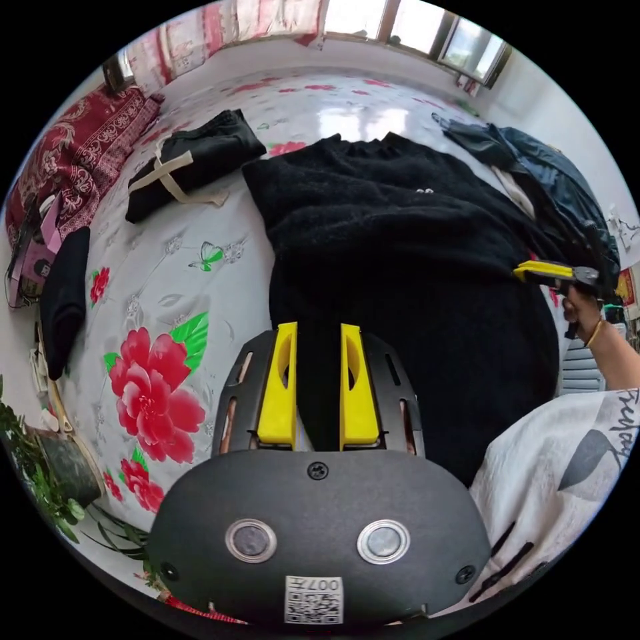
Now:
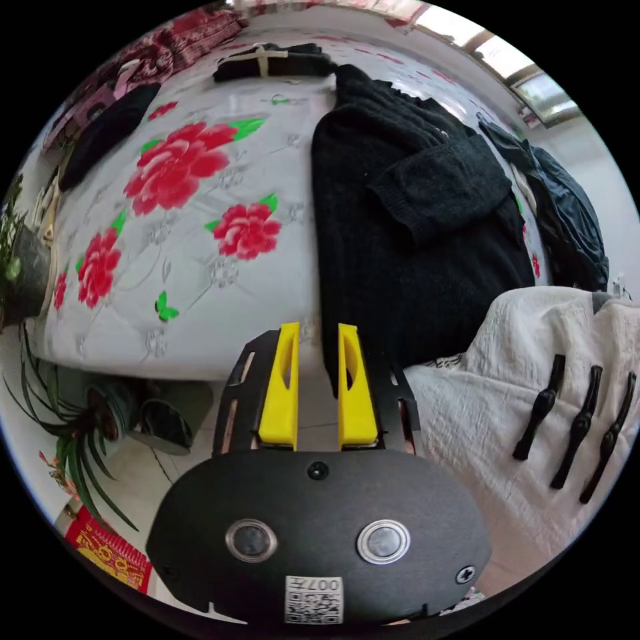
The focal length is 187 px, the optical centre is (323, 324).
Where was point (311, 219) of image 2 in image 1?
hidden
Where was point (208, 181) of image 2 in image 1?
[198, 438]
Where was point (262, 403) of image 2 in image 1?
on the gripper
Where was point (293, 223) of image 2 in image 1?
hidden
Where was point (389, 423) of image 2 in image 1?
on the gripper
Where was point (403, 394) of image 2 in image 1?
on the gripper
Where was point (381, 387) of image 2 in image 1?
on the gripper
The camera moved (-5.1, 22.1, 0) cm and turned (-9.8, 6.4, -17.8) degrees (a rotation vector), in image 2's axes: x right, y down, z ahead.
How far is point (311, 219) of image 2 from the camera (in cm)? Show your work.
In image 1: hidden, so can't triangulate
Depth ~ 18.5 cm
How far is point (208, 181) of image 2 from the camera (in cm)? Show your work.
In image 1: (198, 438)
Lens distortion: too large to triangulate
Depth ~ 15.9 cm
